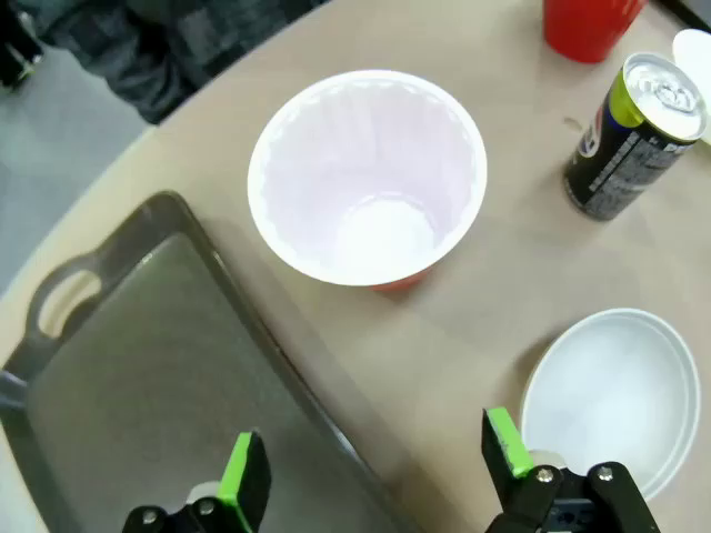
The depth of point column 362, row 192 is 9.5 in.
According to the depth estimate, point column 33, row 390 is 9.9 in from the camera.
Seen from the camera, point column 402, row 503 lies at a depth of 8.7 in.
